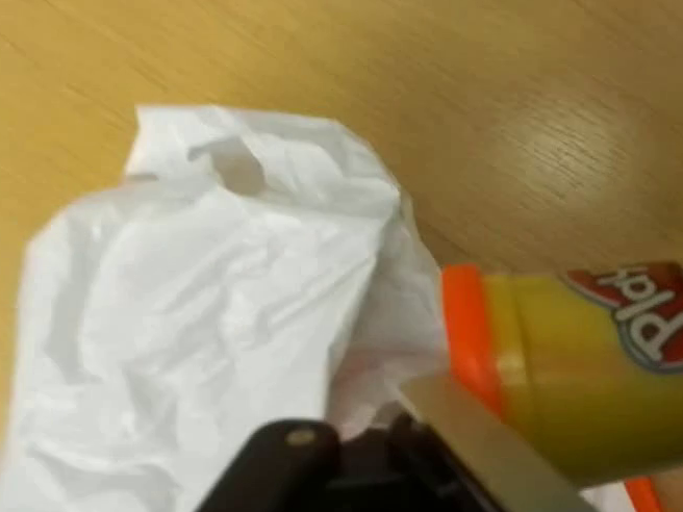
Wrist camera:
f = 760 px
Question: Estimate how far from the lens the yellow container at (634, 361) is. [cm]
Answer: ~12.3 centimetres

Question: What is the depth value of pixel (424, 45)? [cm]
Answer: ~34.3 centimetres

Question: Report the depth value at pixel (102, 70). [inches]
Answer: ~14.8 inches

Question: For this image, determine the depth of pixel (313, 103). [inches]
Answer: ~14.1 inches

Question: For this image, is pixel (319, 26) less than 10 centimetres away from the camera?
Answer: no

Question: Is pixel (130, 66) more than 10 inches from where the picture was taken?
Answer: yes

